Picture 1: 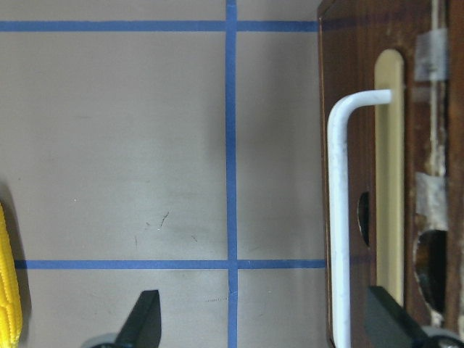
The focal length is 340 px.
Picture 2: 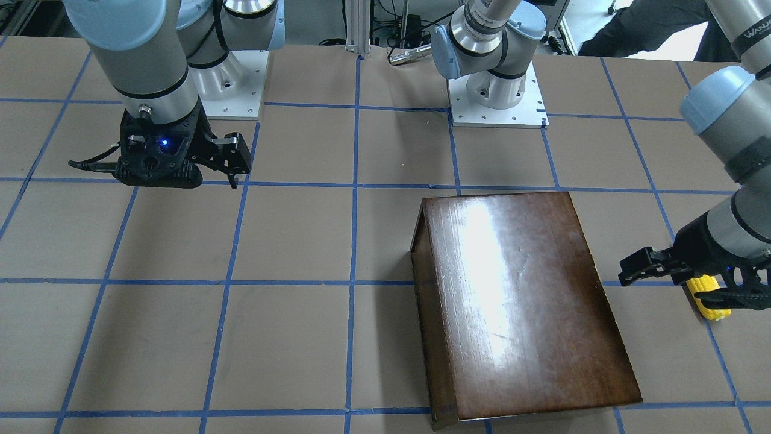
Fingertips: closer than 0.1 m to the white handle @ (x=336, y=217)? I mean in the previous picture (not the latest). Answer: yep
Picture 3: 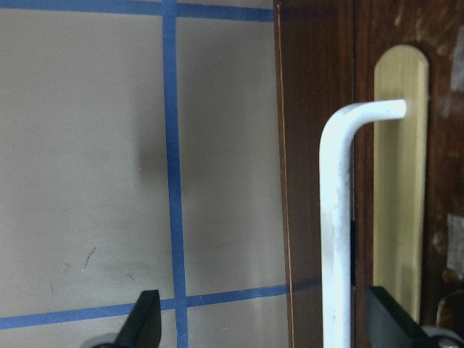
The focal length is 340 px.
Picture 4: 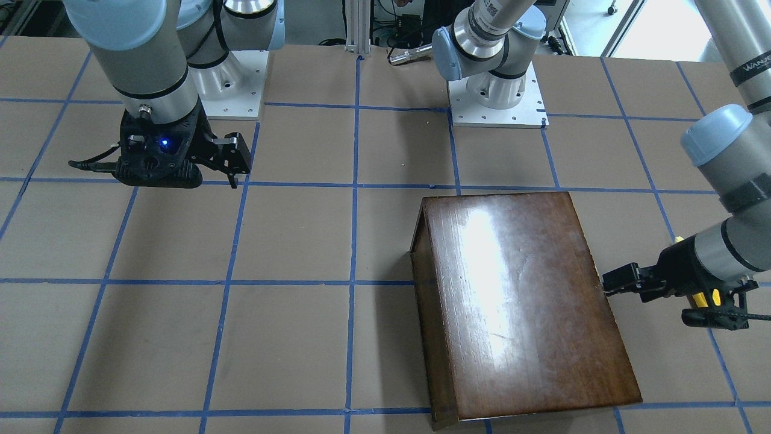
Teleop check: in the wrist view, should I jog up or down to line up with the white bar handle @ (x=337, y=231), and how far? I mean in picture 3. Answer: 0.037 m up
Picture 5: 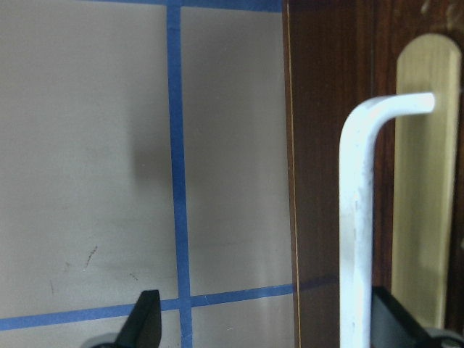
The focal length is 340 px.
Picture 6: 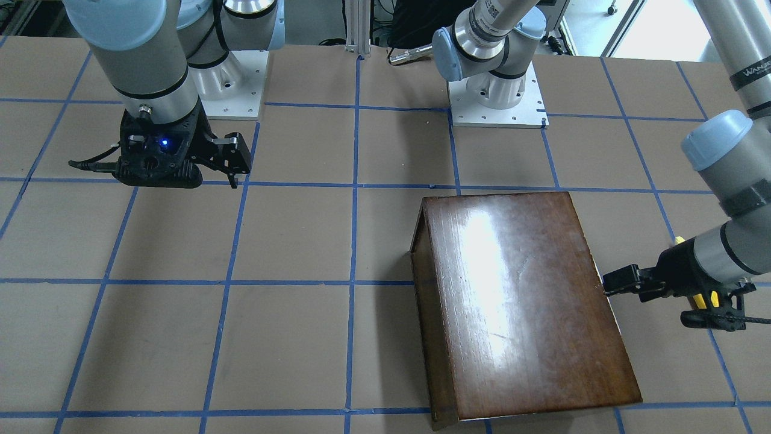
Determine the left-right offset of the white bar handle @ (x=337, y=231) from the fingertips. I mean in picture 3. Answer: 0.030 m to the right
